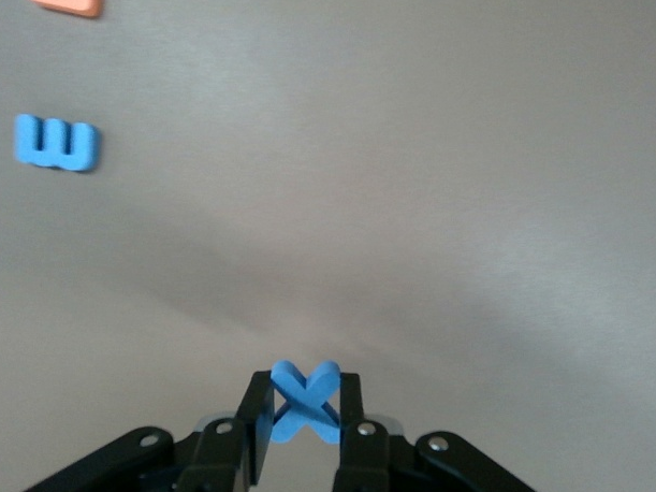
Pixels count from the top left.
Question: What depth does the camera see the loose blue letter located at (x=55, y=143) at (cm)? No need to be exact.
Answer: 21 cm.

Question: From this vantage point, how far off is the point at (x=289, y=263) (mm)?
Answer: 225 mm.

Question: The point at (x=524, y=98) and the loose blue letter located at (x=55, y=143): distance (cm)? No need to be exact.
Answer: 24 cm.

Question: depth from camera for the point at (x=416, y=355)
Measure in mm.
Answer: 234 mm.

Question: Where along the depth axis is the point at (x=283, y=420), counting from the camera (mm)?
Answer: 150 mm.

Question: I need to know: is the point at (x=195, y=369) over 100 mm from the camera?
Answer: Yes.

